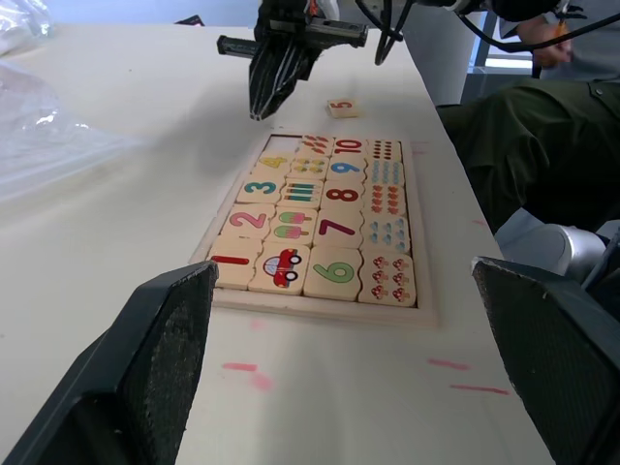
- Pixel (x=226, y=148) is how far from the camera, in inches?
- 12.5 in
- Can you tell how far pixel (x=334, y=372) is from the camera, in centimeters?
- 15.9 cm
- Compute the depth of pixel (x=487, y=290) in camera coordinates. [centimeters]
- 9.4 cm
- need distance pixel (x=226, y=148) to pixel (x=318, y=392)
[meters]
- 0.227 m
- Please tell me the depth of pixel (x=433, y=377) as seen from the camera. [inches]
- 6.2 in
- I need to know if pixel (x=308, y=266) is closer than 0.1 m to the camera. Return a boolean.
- false
